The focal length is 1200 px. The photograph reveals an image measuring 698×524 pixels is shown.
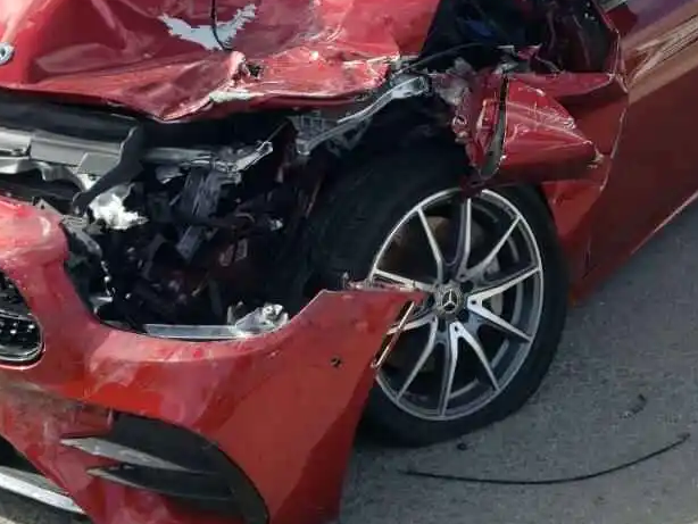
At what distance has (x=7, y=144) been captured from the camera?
281 centimetres

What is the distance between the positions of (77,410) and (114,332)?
0.64 ft

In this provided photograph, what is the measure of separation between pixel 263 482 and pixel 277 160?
29.3 inches

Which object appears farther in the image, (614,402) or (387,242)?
(614,402)

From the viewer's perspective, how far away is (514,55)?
10.7 ft

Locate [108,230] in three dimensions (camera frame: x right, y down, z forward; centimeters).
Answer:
(-52, -7, 258)

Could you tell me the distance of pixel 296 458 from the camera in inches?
105

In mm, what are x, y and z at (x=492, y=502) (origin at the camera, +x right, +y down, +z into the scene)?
(362, 606, 3097)

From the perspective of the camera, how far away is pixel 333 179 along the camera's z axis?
2.91 meters

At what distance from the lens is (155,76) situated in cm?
276

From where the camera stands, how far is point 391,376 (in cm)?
314

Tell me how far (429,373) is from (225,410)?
2.99 feet

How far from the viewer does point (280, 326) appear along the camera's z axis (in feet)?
8.45

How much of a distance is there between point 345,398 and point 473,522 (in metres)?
0.57

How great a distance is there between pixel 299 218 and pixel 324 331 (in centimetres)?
35

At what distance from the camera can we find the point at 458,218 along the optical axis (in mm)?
3134

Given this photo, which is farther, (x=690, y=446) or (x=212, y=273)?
(x=690, y=446)

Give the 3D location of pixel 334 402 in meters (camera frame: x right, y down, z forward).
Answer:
(-0.03, 0.31, 2.67)

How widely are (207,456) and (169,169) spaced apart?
0.65 m

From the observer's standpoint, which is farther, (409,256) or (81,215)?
(409,256)

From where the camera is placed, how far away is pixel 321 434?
8.78ft
